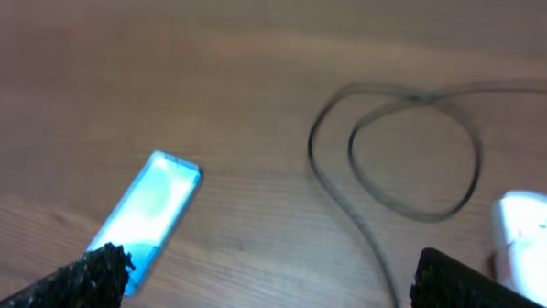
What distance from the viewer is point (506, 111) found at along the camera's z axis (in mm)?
383

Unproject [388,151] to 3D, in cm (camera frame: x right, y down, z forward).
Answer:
(14.4, -0.3, 37.1)

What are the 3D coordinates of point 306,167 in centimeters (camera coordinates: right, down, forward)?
(4.1, 1.7, 37.0)

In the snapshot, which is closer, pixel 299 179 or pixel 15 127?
pixel 299 179

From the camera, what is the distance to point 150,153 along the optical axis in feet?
1.311

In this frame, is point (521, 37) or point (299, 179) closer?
point (299, 179)

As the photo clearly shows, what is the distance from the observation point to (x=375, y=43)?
1.513 ft

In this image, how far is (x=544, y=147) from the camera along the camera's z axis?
0.355 meters

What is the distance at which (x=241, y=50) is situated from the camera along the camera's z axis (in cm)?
47.8

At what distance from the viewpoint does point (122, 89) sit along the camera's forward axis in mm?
461

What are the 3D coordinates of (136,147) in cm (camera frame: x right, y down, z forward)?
(-18.8, -0.9, 40.7)

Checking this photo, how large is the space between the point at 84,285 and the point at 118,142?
1.249 ft

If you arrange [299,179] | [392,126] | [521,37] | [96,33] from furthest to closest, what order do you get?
[96,33] → [521,37] → [392,126] → [299,179]

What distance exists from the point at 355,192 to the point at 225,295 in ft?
0.601

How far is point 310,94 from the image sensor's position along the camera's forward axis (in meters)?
0.424

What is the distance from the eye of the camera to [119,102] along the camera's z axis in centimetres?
44.9

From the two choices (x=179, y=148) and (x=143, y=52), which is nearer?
(x=179, y=148)

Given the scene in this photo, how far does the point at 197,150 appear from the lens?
1.296 feet

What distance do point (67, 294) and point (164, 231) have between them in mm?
285

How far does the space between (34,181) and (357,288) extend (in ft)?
1.403

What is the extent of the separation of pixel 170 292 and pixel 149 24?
454mm

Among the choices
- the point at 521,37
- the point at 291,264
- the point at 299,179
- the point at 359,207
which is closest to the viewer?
the point at 291,264

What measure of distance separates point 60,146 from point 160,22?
0.272m
